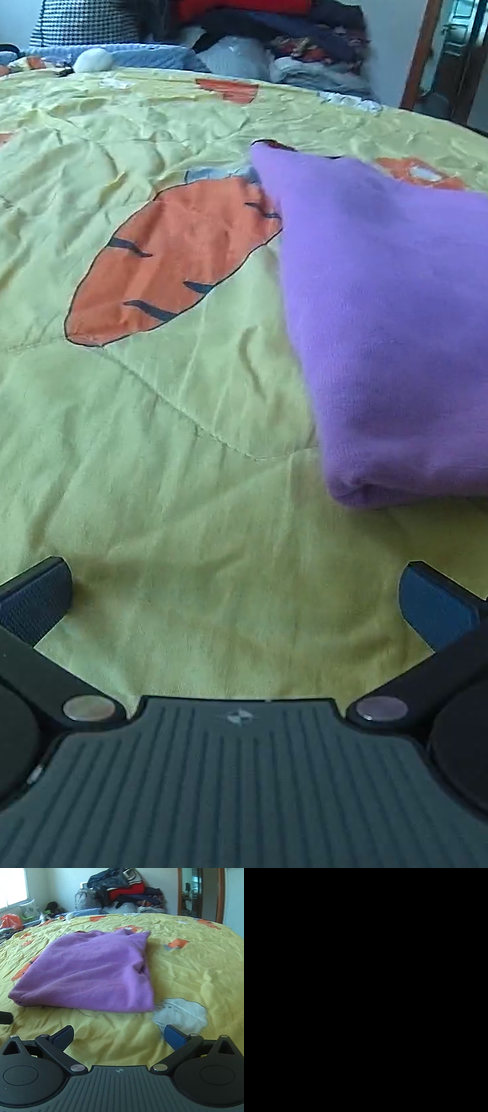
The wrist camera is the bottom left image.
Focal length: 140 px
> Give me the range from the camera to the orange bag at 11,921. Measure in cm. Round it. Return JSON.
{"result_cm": 112}
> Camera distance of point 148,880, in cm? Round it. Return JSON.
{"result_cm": 178}
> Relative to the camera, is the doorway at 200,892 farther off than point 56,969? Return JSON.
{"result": true}
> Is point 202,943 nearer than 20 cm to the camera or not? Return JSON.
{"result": false}
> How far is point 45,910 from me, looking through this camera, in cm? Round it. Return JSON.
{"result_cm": 230}
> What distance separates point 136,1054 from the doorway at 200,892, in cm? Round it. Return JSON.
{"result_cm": 430}
